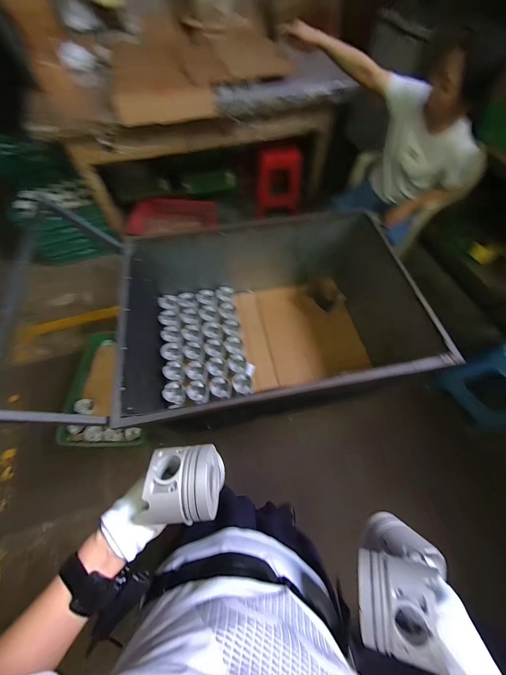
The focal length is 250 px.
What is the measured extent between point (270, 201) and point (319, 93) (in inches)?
27.16

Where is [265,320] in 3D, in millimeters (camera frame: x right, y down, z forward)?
(66, -93, 1343)

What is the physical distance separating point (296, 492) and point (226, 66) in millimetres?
2016

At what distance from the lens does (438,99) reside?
0.924 metres

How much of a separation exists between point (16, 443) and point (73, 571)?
1458 mm

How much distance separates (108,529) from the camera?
31.4 centimetres

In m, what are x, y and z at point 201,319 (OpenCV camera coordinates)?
(-0.264, -0.093, 1.296)

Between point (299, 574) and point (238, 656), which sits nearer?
point (238, 656)

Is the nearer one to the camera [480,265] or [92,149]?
[92,149]

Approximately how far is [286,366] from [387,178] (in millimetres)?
1086

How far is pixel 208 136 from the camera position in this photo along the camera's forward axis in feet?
4.721

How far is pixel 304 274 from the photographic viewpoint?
135.2 cm

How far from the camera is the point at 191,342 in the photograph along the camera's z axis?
1230 millimetres

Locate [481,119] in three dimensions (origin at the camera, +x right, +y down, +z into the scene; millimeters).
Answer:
(1289, -1232, 1417)

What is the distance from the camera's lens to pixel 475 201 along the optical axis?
1.557 metres

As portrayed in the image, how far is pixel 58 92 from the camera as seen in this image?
1130mm

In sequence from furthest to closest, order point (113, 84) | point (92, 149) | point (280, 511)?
point (92, 149) > point (113, 84) > point (280, 511)

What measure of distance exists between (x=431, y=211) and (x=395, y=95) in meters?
0.542

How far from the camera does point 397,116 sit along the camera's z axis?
1.069 metres

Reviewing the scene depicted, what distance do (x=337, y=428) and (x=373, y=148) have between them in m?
2.222

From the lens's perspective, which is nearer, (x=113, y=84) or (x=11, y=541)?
(x=11, y=541)

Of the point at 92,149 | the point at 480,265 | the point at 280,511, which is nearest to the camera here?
the point at 280,511

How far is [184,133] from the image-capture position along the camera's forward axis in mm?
1397
